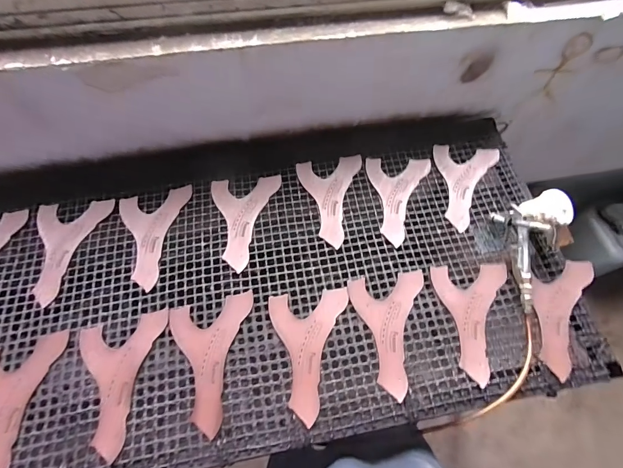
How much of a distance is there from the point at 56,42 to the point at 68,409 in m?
0.616

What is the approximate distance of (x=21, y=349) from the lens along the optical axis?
625 mm

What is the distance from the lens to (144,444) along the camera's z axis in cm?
54.9

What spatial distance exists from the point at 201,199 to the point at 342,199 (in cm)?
31.1

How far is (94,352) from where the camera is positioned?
610mm

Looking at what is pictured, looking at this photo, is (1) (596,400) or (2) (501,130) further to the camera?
(1) (596,400)

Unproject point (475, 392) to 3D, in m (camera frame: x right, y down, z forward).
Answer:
(0.283, 0.272, 0.558)

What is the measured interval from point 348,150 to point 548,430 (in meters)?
1.317

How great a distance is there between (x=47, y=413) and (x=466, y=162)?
94.3 cm

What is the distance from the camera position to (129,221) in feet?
2.357

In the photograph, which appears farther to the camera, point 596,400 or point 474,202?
point 596,400

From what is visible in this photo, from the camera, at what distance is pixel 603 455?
1.183 m

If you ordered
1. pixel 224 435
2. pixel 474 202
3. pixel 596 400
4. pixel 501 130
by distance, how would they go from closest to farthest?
pixel 224 435 → pixel 474 202 → pixel 501 130 → pixel 596 400

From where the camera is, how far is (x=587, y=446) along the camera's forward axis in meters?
1.195

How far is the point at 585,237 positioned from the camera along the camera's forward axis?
1.219 metres

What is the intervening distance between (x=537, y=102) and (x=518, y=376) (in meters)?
0.660

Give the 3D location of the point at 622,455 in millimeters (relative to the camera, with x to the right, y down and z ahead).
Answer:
(1148, 812, 1173)

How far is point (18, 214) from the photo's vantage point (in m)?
0.741

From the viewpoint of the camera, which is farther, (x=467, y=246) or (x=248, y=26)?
(x=467, y=246)

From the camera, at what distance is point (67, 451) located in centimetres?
55.3

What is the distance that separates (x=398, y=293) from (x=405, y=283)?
0.082 ft

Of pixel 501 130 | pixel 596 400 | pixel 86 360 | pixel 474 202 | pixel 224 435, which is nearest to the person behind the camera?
pixel 224 435

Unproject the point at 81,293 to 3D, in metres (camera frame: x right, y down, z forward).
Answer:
(-0.440, 0.114, 0.661)
